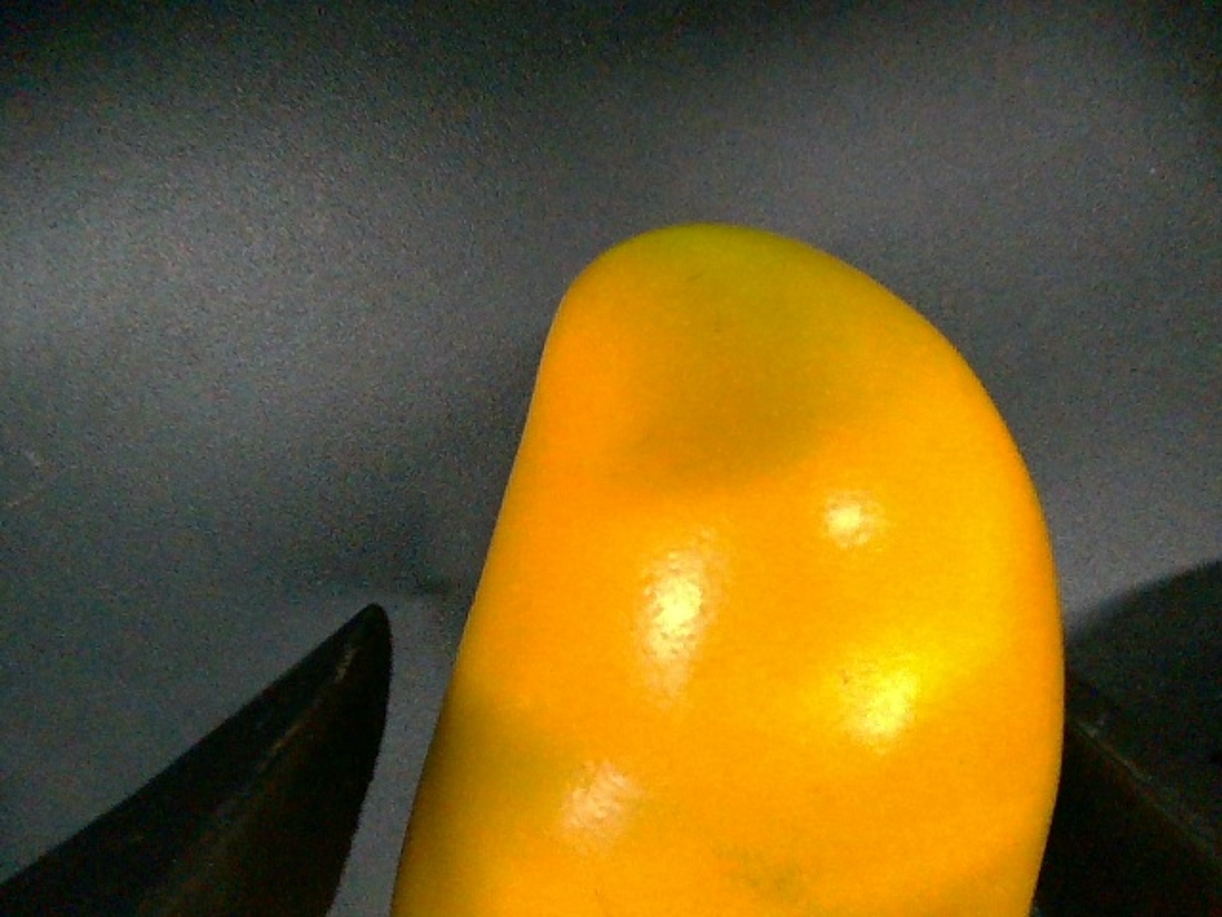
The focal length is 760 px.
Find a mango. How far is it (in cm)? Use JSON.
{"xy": [764, 612], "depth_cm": 6.3}
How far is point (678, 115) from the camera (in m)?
0.097
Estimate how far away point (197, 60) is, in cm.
9.6
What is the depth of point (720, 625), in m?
0.063
